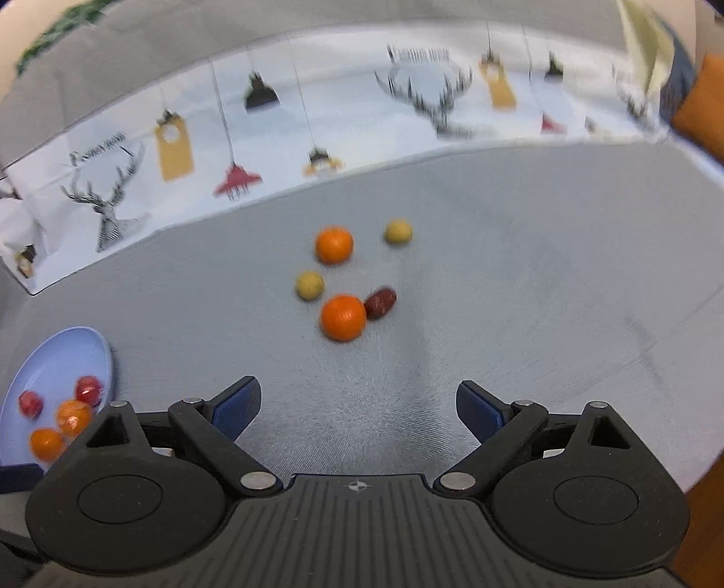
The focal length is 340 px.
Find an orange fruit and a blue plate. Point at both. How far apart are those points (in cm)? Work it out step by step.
Orange fruit: at (343, 319), depth ≈ 25.4 cm
Blue plate: at (76, 352), depth ≈ 27.2 cm
Difference in the image plane ≈ 30.1 cm
Depth difference = 27.2 − 25.4 = 1.8 cm
Total distance = √(difference in the image plane² + depth difference²) = √(30.1² + 1.8²) = 30.2 cm
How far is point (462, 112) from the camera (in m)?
0.526
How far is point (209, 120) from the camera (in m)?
0.461
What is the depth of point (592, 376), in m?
0.206
